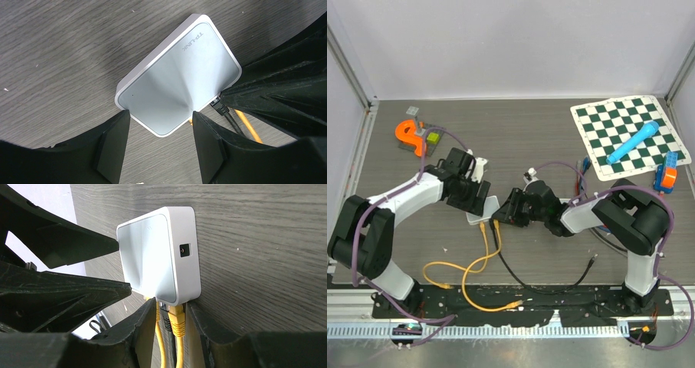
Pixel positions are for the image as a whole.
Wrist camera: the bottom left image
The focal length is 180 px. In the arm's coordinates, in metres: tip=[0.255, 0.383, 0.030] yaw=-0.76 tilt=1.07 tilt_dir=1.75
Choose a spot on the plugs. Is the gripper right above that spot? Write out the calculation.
Plugs: pixel (177, 318)
Spot straight below the gripper: (168, 304)
Offset right in the picture: about 0.009 m
Offset up in the picture: about -0.009 m
Picture right, in the arm's axes = (cos(yaw), sin(yaw)) = (cos(-0.76), sin(-0.76)) = (0.725, -0.689)
Picture up, in the arm's axes = (-sin(yaw), cos(yaw)) = (0.689, 0.725)
Move = offset right * picture right + offset up * picture up = 0.009 * (0.725, -0.689) + (-0.009) * (0.689, 0.725) = (0.000, -0.013) m
Target = tip + move = (0.255, 0.383) + (0.000, -0.013) = (0.255, 0.370) m
Distance to move = sqrt(0.000^2 + (-0.013)^2) = 0.013 m
Lined up (within 0.02 m)? 0.013 < 0.02, so yes
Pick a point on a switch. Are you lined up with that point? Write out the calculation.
Switch: pixel (162, 253)
Spot straight below the gripper: (168, 304)
Offset right in the picture: about 0.005 m (as if seen from straight overhead; perspective puts the point's pixel left of the landing spot)
Offset up in the picture: about 0.043 m
Picture right, in the arm's axes = (cos(yaw), sin(yaw)) = (cos(-0.76), sin(-0.76)) = (0.725, -0.689)
Picture up, in the arm's axes = (-sin(yaw), cos(yaw)) = (0.689, 0.725)
Move = offset right * picture right + offset up * picture up = 0.005 * (0.725, -0.689) + 0.043 * (0.689, 0.725) = (0.033, 0.028) m
Target = tip + move = (0.255, 0.383) + (0.033, 0.028) = (0.288, 0.411) m
Distance to move = sqrt(0.033^2 + 0.028^2) = 0.043 m
Lined up (within 0.02 m)? 0.043 >= 0.02, so no
